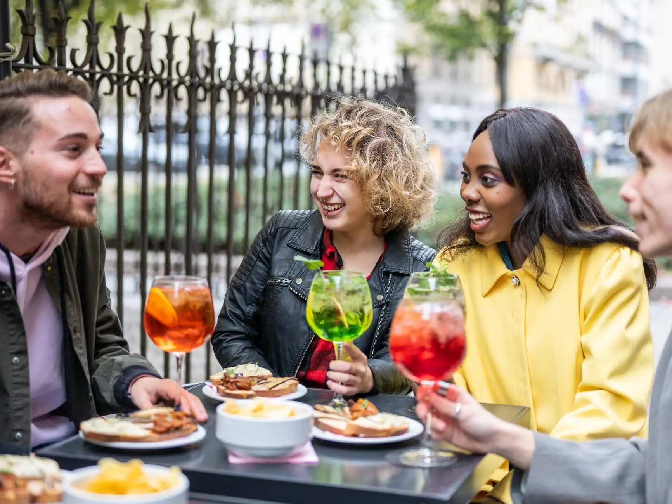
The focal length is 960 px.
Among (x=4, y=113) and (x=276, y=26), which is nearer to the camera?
(x=4, y=113)

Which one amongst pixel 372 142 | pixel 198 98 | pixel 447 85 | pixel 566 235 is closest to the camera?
pixel 566 235

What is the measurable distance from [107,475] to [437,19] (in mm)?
11752

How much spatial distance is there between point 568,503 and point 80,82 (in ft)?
5.47

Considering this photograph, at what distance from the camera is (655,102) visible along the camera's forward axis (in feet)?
6.61

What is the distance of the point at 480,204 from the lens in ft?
10.1

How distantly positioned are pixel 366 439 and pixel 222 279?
7679 millimetres

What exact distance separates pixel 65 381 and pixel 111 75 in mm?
2180

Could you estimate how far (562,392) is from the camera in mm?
2936

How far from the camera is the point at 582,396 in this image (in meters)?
2.79

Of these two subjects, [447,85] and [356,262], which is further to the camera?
[447,85]

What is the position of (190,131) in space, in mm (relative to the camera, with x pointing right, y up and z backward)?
(-777, 643, -5132)

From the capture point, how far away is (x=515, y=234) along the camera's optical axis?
306cm

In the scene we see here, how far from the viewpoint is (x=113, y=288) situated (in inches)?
421

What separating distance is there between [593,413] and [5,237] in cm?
170

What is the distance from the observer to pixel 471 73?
50.3 meters

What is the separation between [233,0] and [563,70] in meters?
44.4

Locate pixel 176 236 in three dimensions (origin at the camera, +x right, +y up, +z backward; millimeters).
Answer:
(-1731, 168, -10407)

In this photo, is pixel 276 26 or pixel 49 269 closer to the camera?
pixel 49 269

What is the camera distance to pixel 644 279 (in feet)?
9.76

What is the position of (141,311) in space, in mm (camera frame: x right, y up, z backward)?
(-1058, -326, -5233)

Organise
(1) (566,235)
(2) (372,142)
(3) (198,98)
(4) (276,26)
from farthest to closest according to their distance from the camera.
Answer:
(4) (276,26), (3) (198,98), (2) (372,142), (1) (566,235)

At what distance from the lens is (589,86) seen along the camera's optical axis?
203 feet
